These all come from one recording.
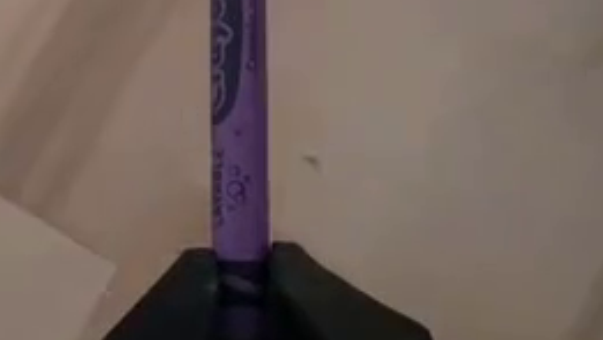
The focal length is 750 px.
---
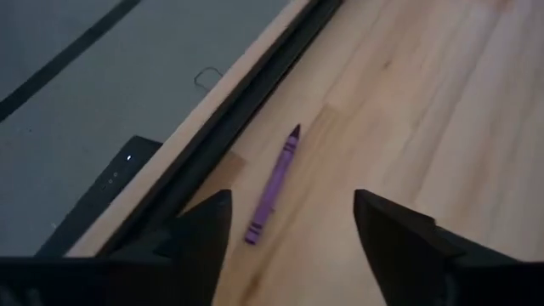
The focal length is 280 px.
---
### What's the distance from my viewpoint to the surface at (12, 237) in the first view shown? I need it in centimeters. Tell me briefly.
17.5 centimetres, roughly.

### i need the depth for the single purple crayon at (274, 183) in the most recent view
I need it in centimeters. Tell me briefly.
It's 18.4 centimetres away.

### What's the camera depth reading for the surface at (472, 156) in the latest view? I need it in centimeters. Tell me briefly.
That's 20.3 centimetres.

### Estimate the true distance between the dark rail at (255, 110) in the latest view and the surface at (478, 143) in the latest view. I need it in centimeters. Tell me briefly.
About 17.0 centimetres apart.

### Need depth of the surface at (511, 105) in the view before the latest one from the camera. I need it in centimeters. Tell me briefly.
The depth is 17.9 centimetres.

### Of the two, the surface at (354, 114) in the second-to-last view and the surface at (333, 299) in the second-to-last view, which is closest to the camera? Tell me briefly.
The surface at (333, 299) in the second-to-last view, I think.

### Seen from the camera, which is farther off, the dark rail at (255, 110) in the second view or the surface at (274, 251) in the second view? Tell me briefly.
My answer is the dark rail at (255, 110) in the second view.

